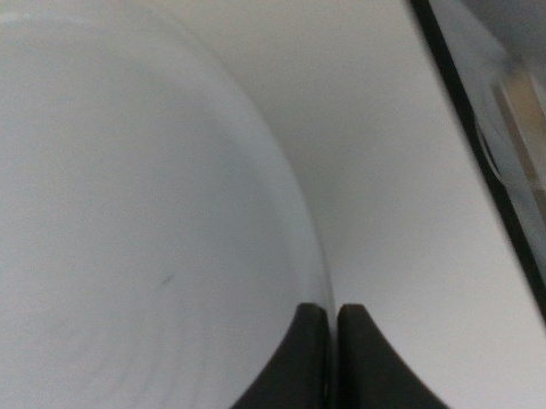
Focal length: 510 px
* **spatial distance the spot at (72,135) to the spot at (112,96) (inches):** 0.7
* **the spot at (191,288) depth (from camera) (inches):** 6.1
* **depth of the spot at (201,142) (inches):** 5.9
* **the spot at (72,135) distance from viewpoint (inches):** 6.1
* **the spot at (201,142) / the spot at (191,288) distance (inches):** 1.7
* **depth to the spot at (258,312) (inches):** 6.0
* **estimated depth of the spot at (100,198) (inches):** 6.1
